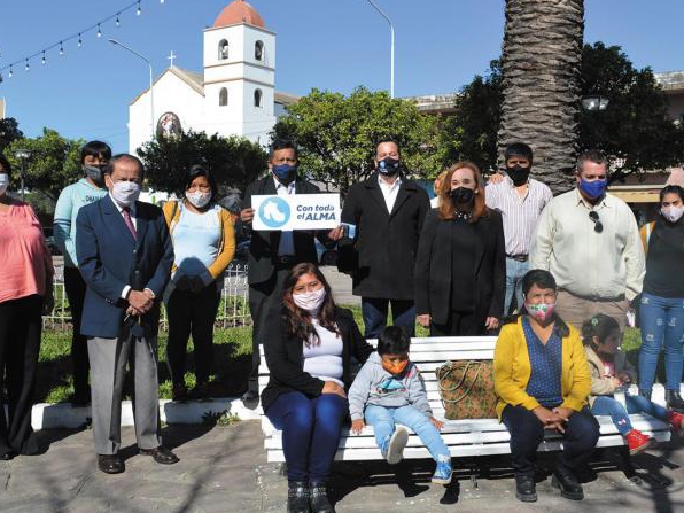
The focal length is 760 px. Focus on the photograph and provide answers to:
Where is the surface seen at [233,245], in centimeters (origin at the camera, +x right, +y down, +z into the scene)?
(-91, -10, 647)

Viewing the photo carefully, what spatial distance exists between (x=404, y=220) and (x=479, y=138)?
566 inches

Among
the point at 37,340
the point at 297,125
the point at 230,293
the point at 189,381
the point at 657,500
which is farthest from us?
the point at 297,125

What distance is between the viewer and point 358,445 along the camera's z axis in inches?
176

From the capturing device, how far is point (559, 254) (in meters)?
5.45

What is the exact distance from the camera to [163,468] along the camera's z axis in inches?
205

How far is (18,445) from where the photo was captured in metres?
5.47

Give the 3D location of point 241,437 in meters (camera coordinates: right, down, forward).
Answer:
(-0.77, 1.38, 5.87)

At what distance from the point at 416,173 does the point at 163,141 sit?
19.1 metres

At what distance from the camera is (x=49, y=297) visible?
229 inches

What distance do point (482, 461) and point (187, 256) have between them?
2892mm

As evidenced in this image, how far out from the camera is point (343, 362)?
4.87m

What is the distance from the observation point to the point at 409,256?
18.9 ft

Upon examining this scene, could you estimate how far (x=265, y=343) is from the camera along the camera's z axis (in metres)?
4.76

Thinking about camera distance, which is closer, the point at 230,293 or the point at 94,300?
the point at 94,300

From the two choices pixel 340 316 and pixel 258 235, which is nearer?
pixel 340 316

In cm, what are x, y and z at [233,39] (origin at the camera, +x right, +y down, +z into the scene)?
(-1127, -2258, 7932)

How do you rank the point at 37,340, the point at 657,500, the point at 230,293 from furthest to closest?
1. the point at 230,293
2. the point at 37,340
3. the point at 657,500

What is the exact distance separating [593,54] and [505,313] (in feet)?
53.1

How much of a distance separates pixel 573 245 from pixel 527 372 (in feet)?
3.87

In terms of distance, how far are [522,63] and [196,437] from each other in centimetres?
505

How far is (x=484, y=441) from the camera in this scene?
179 inches

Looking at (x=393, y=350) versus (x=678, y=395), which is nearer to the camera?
(x=393, y=350)
